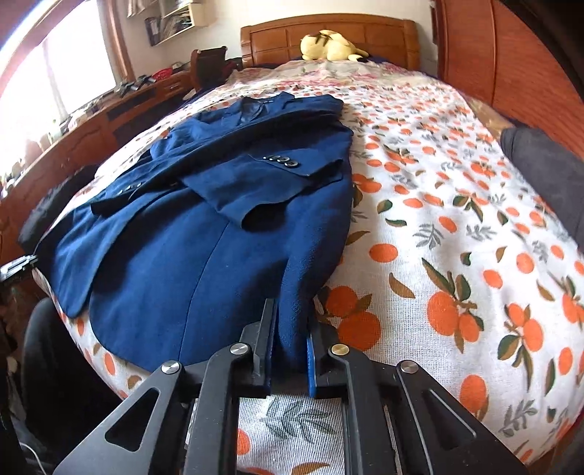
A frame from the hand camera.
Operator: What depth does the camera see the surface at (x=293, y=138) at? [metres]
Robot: 0.282 m
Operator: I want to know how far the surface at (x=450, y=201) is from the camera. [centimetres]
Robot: 18.6 cm
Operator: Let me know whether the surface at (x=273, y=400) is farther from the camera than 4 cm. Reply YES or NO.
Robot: YES
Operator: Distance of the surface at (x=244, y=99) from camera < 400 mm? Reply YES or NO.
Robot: NO
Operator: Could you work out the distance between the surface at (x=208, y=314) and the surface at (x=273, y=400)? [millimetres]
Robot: 64 mm
